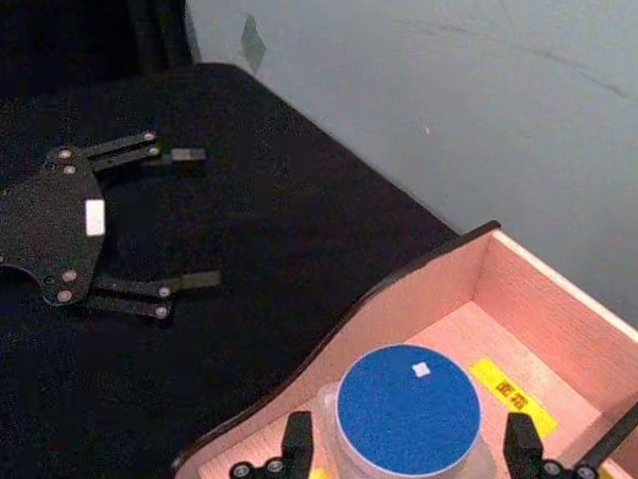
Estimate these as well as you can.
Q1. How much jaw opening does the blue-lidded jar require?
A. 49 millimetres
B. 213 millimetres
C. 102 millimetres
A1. A. 49 millimetres

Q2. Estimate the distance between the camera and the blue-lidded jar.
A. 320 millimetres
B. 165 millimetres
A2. B. 165 millimetres

